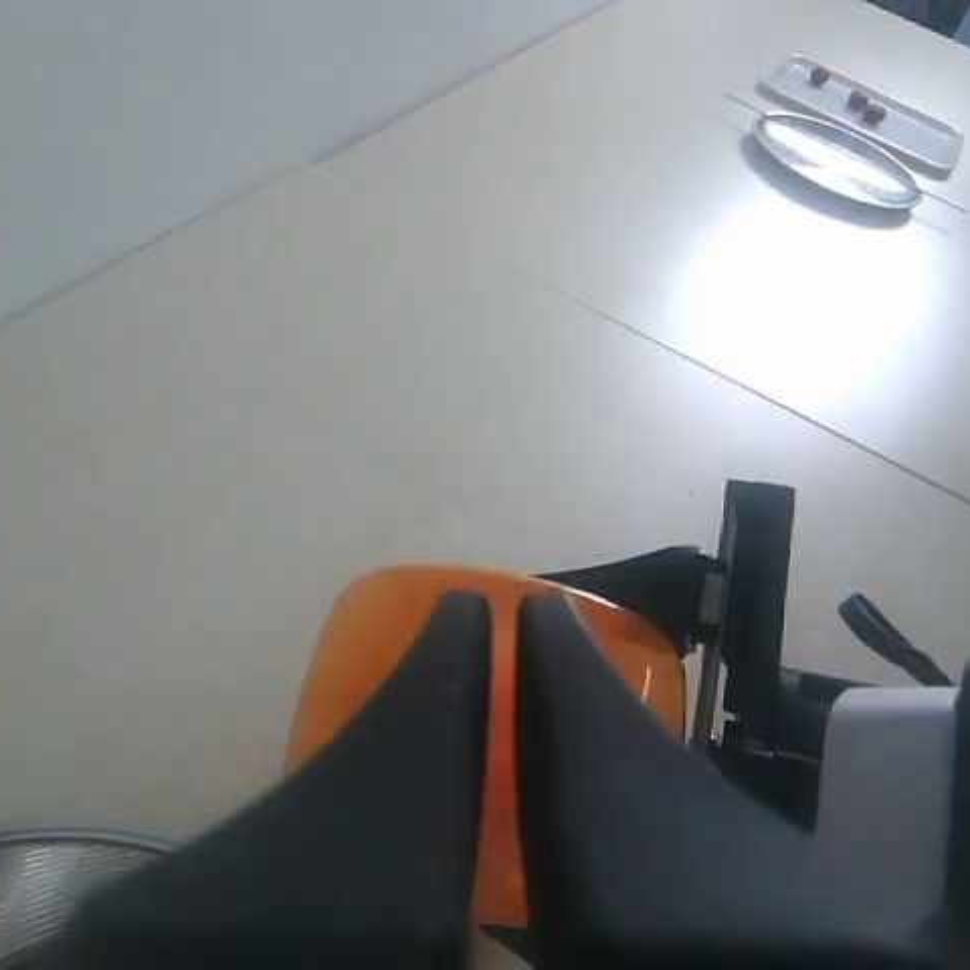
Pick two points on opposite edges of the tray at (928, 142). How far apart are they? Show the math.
Real size ≈ 23.1 cm
Opposite edges: (774, 68), (958, 157)
Size in pixels = sqrt((958 - 774)^2 + (157 - 68)^2) = 204 px
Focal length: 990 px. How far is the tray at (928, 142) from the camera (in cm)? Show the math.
Depth = focal length * real size / size in pixels = 990 * 23.1 / 204 = 112.1 cm
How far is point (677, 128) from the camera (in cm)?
98.2
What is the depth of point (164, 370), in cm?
54.2
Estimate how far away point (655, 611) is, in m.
0.27
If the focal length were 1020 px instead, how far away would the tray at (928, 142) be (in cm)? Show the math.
Depth = focal length * real size / size in pixels = 1020 * 23.1 / 204 = 115.5 cm
